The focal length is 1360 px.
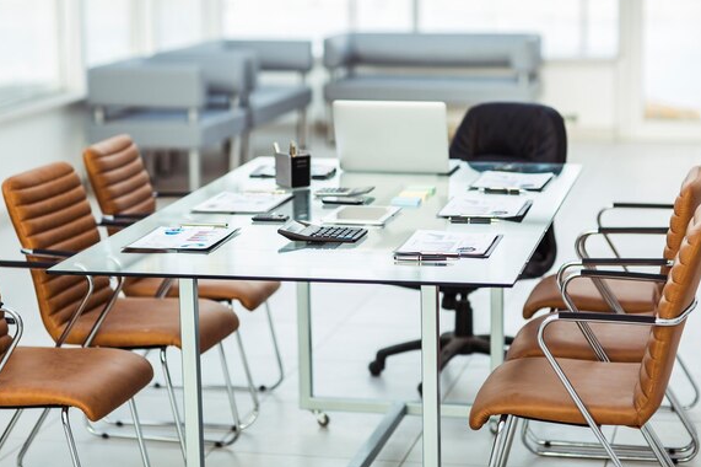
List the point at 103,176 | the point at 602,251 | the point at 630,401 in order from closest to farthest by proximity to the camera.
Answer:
the point at 630,401 → the point at 103,176 → the point at 602,251

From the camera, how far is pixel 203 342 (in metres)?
4.29

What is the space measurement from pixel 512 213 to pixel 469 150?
137cm

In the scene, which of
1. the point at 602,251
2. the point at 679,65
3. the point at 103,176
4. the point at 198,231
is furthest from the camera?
the point at 679,65

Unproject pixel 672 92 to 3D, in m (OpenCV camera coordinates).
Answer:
(2.65, -1.16, 11.18)

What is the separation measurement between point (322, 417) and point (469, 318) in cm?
84

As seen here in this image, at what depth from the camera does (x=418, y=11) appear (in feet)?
38.6

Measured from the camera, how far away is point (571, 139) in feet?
37.0

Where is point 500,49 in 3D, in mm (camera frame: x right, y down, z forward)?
(1202, -1473, 10898)

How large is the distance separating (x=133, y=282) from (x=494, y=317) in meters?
1.31

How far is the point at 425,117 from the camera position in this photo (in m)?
4.86

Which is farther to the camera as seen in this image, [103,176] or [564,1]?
[564,1]

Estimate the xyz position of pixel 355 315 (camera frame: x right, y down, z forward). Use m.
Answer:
(0.02, 0.37, 6.20)

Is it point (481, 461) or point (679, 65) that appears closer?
point (481, 461)

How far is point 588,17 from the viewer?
1138cm

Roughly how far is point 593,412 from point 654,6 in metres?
8.27

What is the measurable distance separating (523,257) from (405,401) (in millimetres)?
1099

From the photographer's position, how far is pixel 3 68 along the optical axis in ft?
27.9

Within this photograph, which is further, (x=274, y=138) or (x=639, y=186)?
(x=274, y=138)

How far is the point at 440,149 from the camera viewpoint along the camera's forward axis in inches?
196

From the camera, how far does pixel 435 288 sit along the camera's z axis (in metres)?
3.53

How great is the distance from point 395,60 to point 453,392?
6503 mm

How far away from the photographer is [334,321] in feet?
20.1
